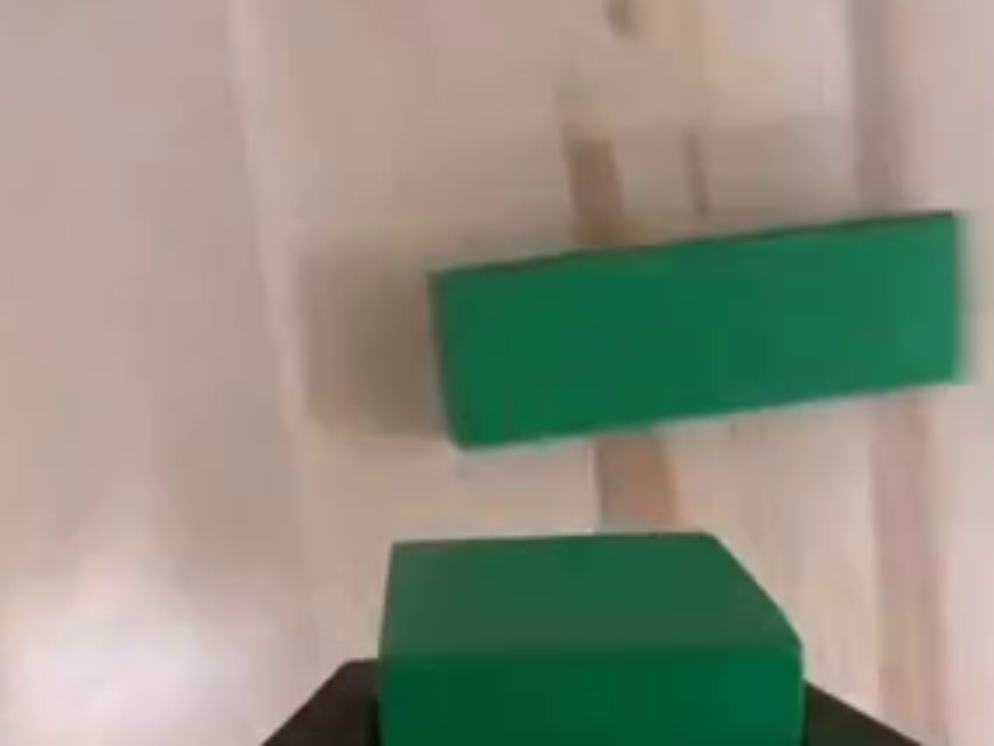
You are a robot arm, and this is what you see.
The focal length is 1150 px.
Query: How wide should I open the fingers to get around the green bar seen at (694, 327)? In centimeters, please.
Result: approximately 2.4 cm
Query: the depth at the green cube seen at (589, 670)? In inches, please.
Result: approximately 3.2 in
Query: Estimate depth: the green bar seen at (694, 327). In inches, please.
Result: approximately 6.1 in
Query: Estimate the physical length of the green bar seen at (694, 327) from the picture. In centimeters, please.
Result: approximately 7.5 cm
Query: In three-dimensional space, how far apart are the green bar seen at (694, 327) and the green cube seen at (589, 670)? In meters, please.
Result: approximately 0.087 m
